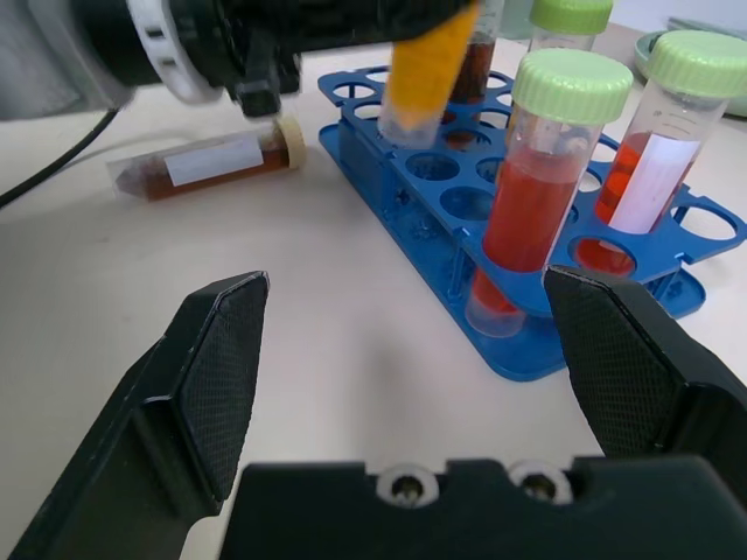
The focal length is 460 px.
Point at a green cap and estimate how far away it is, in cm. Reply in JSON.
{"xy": [569, 86], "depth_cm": 13.3}
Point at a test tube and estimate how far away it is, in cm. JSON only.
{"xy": [696, 67], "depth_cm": 15.4}
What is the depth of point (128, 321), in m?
0.210
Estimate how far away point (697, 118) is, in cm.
16.5
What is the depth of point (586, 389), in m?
0.085
